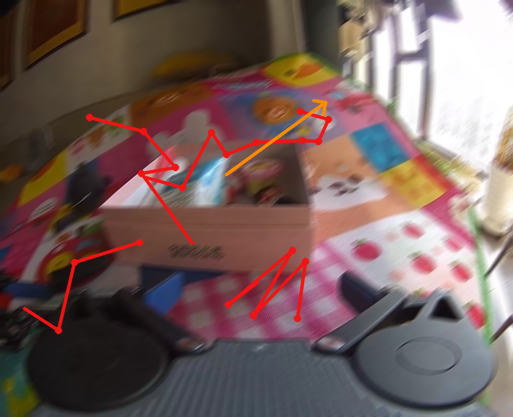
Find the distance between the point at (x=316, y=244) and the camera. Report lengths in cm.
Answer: 23.8 centimetres
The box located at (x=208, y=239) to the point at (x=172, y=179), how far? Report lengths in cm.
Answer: 10.5 centimetres
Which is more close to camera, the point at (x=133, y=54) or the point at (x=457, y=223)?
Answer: The point at (x=457, y=223)
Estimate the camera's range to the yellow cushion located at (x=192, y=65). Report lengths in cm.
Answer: 89.3 centimetres
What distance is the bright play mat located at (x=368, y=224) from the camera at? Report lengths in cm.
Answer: 26.4 centimetres
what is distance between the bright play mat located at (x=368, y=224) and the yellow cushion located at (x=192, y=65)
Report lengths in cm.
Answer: 99.8 centimetres
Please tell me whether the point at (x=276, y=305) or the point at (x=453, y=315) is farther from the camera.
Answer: The point at (x=276, y=305)
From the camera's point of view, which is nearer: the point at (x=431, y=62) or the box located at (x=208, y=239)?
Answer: The box located at (x=208, y=239)
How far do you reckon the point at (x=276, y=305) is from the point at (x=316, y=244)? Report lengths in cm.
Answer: 8.7 centimetres
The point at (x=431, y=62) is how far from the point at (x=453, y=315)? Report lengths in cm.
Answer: 277.2 centimetres
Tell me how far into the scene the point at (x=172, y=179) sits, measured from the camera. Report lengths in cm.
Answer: 26.0 centimetres
